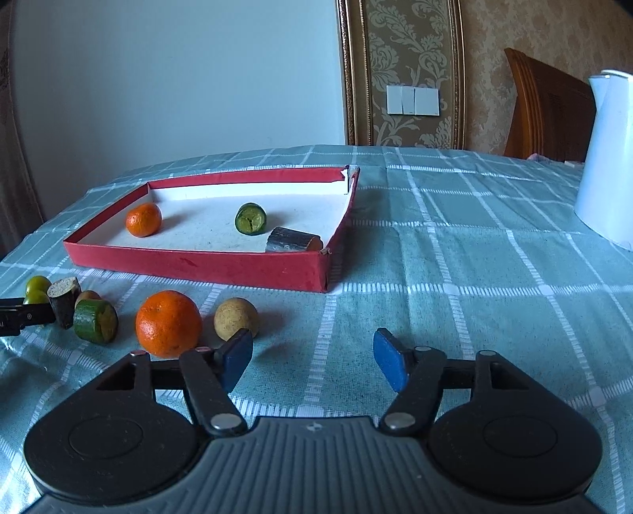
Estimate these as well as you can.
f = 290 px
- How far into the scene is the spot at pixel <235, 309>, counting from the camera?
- 6.7 inches
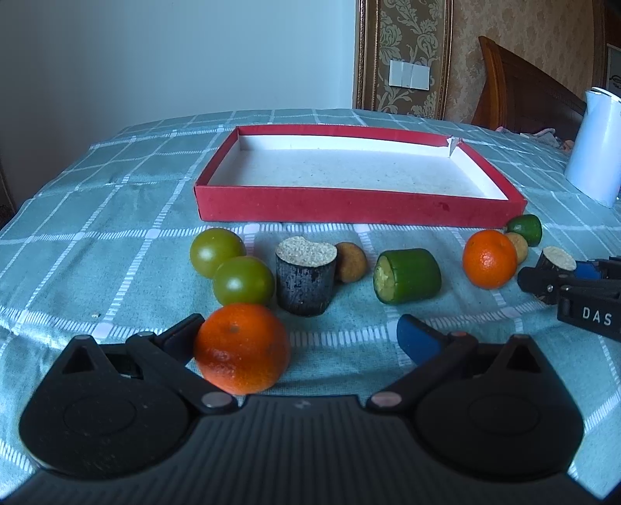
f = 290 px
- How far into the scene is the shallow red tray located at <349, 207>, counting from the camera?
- 9.0 inches
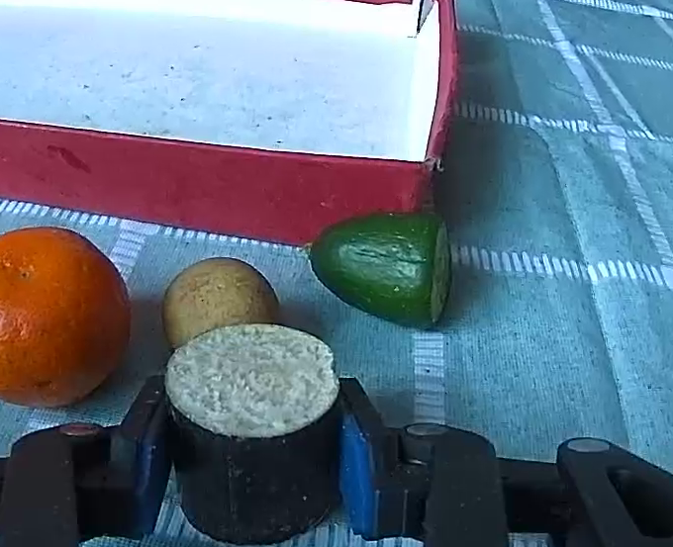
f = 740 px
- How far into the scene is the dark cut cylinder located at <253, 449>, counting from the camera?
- 4.7 inches
